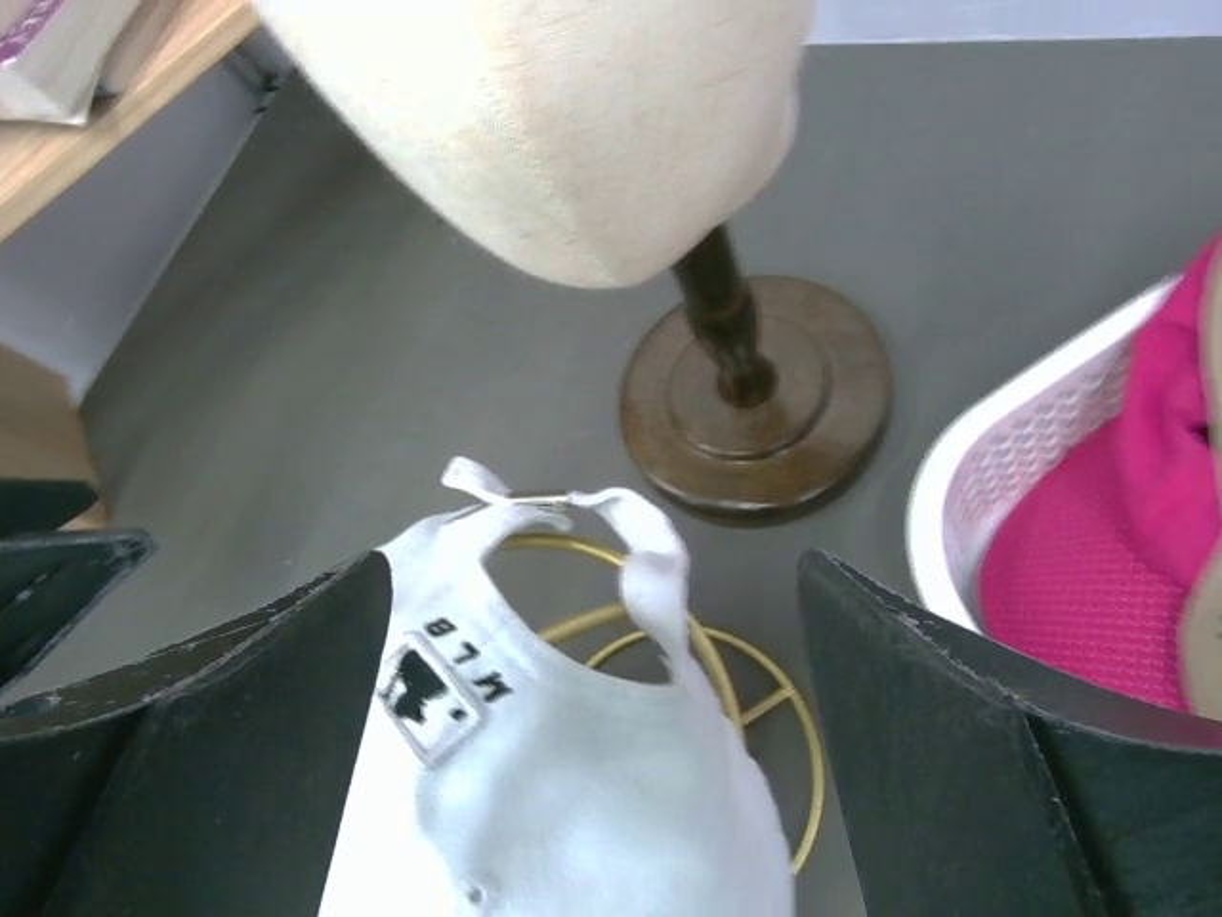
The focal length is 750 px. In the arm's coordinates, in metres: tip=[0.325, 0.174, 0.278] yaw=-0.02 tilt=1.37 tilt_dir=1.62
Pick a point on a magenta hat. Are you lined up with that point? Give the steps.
Magenta hat: pixel (1127, 516)
Spot straight below the gripper: (655, 630)
Gap right in the image ≈ 0.153 m
Gap up in the image ≈ 0.063 m
Image right, in the arm's axes = (cos(yaw), sin(yaw)) = (cos(-0.02), sin(-0.02)) = (1.000, -0.020)
Image up, in the arm's axes = (-sin(yaw), cos(yaw)) = (0.020, 1.000)
Move = gap right · image right + gap up · image up = 0.153 · (1.000, -0.020) + 0.063 · (0.020, 1.000) = (0.154, 0.060) m
Goal = tip + move = (0.325, 0.174) + (0.154, 0.060) = (0.479, 0.234) m
Length of the move = √(0.154² + 0.060²) = 0.165 m
Lined up (within 0.02 m)? 0.165 ≥ 0.02, so no
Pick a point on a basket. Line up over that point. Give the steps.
Basket: pixel (946, 505)
Spot straight below the gripper: (655, 630)
Gap right in the image ≈ 0.091 m
Gap up in the image ≈ 0.078 m
Image right, in the arm's axes = (cos(yaw), sin(yaw)) = (cos(-0.02), sin(-0.02)) = (1.000, -0.020)
Image up, in the arm's axes = (-sin(yaw), cos(yaw)) = (0.020, 1.000)
Move = gap right · image right + gap up · image up = 0.091 · (1.000, -0.020) + 0.078 · (0.020, 1.000) = (0.093, 0.076) m
Goal = tip + move = (0.325, 0.174) + (0.093, 0.076) = (0.418, 0.250) m
Length of the move = √(0.093² + 0.076²) = 0.120 m
Already lined up (within 0.02 m)? 0.120 ≥ 0.02, so no
